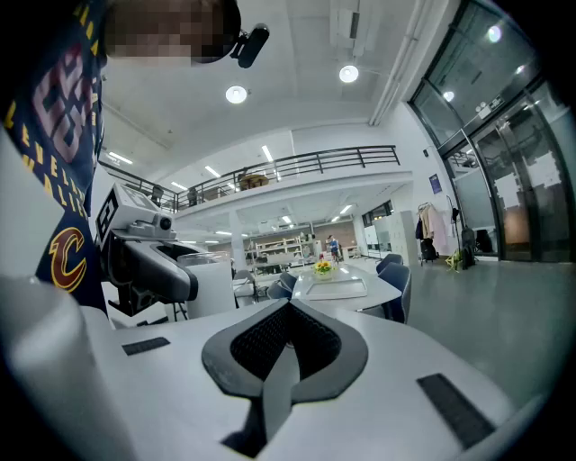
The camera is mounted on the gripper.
<question>Could you figure out which of pixel (215, 193) and pixel (294, 185) is farther away? Format: JSON</question>
<answer>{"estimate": "pixel (215, 193)"}</answer>
<question>Estimate how far pixel (215, 193) lies from pixel (257, 194) in the physical scene. [feet] Format: JSON</question>
<answer>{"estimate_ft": 5.7}</answer>
<question>Tell me the distance between the camera and pixel (304, 158). [feet] Format: JSON</question>
<answer>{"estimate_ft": 12.4}</answer>
<question>depth check: pixel (286, 290) vs pixel (396, 235), which is farther
Format: JSON</question>
<answer>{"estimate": "pixel (396, 235)"}</answer>
<question>Work out how far pixel (257, 194) is from the camera's viewpoint. [feet] Format: JSON</question>
<answer>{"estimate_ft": 11.5}</answer>
<question>Need depth of pixel (223, 192) from the camera. [feet] Format: JSON</question>
<answer>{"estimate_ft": 13.2}</answer>
